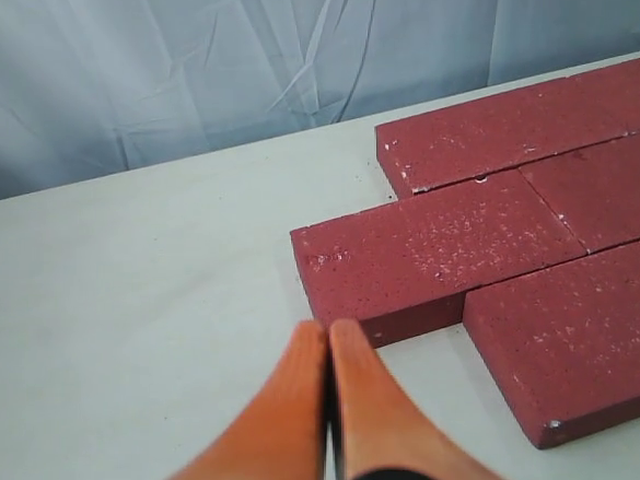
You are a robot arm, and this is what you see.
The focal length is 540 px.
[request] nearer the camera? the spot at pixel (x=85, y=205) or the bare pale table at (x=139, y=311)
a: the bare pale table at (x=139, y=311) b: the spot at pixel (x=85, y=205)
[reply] a
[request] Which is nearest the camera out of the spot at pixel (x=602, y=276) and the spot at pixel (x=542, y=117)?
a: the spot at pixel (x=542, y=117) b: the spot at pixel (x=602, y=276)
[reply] b
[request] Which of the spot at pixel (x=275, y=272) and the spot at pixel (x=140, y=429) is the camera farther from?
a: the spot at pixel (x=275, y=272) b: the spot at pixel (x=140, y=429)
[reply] a
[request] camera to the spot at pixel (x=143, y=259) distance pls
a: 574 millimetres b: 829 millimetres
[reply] a
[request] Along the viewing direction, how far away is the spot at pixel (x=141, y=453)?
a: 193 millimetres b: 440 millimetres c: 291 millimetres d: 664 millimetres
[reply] b
